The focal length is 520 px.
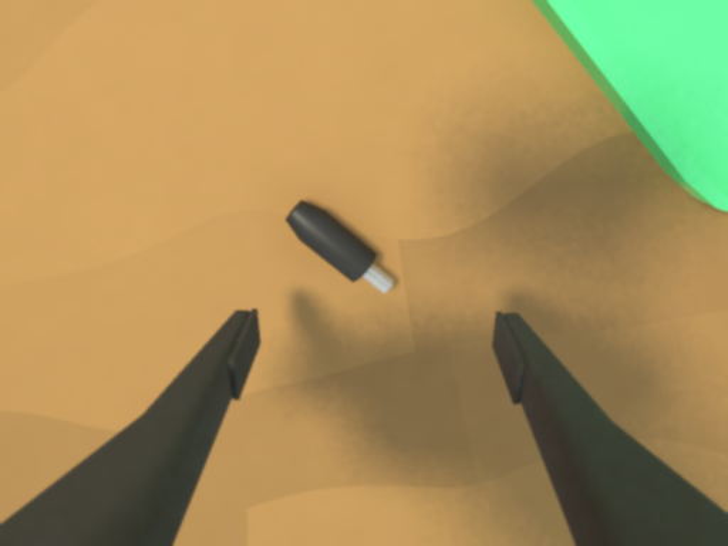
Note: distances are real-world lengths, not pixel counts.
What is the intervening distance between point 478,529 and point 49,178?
0.683 ft

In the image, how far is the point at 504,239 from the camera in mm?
164

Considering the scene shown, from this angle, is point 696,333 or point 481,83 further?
point 696,333

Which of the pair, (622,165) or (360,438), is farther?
(360,438)

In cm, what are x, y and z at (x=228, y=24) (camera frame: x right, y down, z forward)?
(-3.6, -6.6, 13.8)

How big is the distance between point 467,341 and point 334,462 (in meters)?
0.073

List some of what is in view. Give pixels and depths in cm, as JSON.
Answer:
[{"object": "plug", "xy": [336, 245], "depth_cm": 15.2}]

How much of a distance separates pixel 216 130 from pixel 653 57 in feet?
0.401

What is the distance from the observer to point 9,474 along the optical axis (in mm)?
202

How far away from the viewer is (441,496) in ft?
0.691

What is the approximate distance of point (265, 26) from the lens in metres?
0.138

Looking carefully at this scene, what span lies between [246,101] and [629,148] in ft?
0.369

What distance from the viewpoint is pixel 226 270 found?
0.167 m

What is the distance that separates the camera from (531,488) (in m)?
0.209

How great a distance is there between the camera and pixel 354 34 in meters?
0.139

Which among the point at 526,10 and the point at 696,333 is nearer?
the point at 526,10

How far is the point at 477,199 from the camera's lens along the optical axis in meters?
0.159

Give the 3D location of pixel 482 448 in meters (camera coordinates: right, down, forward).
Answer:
(0.046, 0.068, 0.200)
